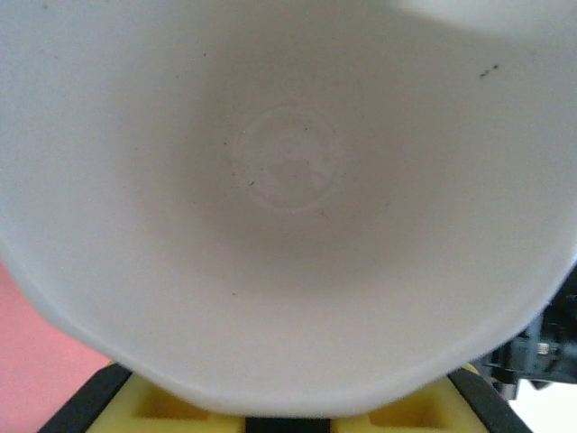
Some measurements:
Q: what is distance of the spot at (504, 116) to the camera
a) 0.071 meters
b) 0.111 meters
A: a
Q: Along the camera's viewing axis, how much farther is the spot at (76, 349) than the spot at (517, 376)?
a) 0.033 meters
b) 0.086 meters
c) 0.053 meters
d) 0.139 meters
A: d
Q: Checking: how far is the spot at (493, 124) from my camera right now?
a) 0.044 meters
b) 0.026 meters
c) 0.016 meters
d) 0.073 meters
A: d
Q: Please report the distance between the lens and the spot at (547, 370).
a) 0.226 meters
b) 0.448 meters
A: a
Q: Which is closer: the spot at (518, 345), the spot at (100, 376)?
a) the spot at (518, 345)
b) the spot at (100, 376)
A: b
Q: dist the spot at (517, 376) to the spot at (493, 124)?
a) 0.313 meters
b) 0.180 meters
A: b
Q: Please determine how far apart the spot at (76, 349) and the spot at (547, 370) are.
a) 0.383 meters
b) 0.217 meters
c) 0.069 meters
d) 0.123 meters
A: a
